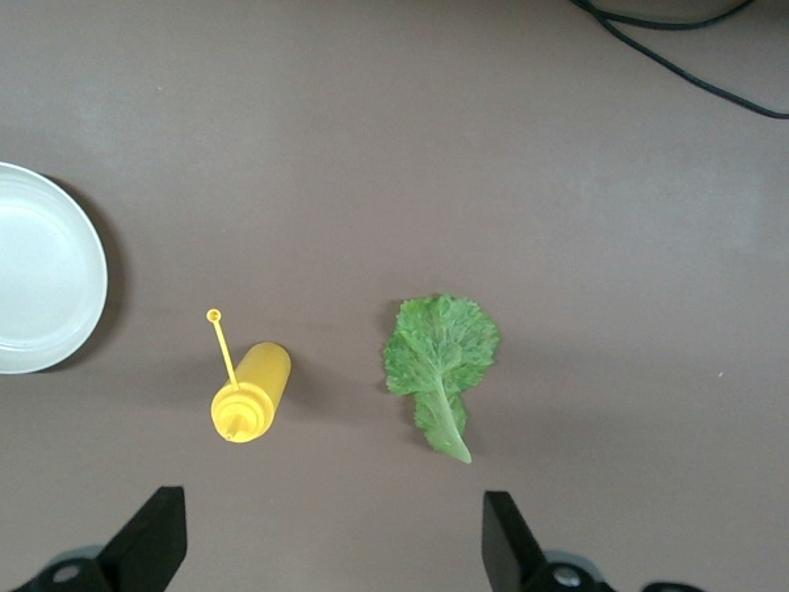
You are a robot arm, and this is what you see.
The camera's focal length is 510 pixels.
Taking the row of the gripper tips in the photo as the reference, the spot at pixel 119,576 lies below it.
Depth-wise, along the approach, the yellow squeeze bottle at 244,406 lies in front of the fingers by 21 centimetres.
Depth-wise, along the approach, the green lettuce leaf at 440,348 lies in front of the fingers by 35 centimetres.
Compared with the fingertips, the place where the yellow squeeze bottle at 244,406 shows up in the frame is higher.
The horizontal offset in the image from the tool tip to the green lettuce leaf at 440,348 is 8 centimetres to the right.
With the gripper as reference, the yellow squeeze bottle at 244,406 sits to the left.
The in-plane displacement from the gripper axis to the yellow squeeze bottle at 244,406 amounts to 8 centimetres to the left and 3 centimetres down.
